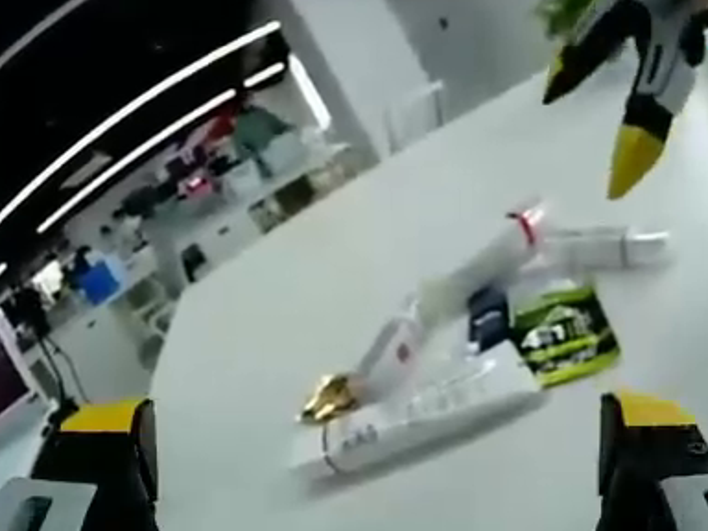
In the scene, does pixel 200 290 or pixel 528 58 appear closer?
pixel 200 290

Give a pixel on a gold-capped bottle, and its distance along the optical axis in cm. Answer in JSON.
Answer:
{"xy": [329, 399], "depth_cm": 35.3}

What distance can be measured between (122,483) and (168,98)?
498.4 cm

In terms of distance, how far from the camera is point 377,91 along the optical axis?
8.668 feet

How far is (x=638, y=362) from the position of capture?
0.667 feet

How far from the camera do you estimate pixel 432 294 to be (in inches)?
14.82

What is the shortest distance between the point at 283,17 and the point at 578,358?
3134 millimetres

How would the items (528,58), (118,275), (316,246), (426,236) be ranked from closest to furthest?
(426,236) < (316,246) < (528,58) < (118,275)

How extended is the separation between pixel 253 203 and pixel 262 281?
177.0cm

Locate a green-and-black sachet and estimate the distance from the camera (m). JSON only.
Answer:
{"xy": [559, 330], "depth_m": 0.266}

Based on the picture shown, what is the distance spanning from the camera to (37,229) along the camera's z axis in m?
3.919

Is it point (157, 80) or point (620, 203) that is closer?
point (620, 203)

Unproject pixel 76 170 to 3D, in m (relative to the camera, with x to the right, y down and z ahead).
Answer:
(-3.520, -1.114, 3.915)

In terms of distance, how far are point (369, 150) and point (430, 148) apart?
6.004 feet

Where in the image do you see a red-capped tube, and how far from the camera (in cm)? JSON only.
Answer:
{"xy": [502, 251], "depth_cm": 37.6}

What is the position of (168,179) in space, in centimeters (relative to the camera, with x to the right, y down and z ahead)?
(-233.7, -103.7, 443.3)

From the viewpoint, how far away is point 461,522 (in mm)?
187

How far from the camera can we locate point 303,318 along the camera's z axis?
0.542 meters

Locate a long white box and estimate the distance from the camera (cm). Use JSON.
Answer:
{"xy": [428, 417], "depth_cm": 24.7}

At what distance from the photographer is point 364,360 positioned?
33.5 centimetres

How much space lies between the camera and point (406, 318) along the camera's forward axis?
1.190 feet
